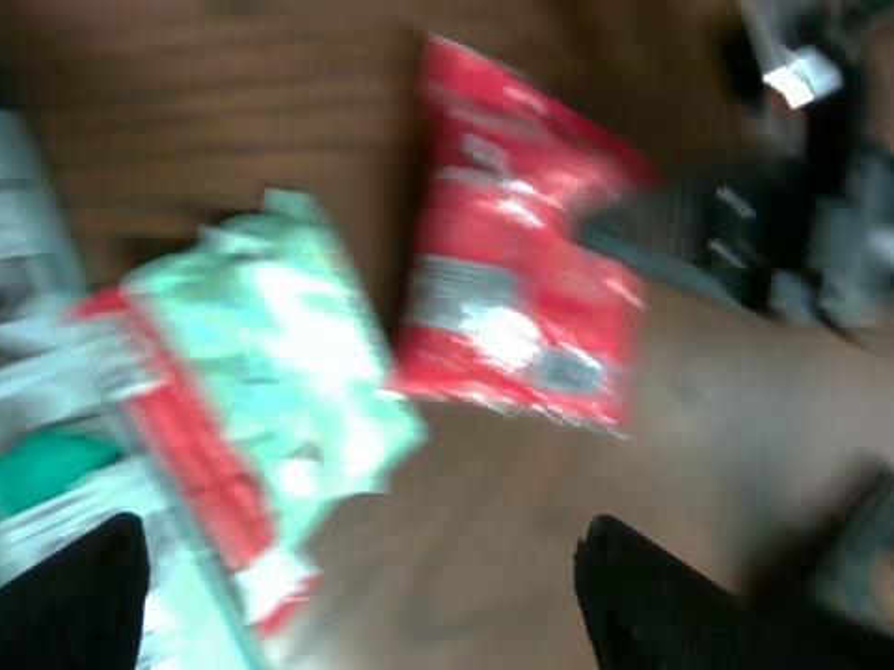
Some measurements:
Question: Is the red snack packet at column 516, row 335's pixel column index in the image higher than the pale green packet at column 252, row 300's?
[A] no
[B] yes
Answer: B

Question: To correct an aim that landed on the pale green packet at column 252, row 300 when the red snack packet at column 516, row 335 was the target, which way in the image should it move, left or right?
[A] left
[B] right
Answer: B

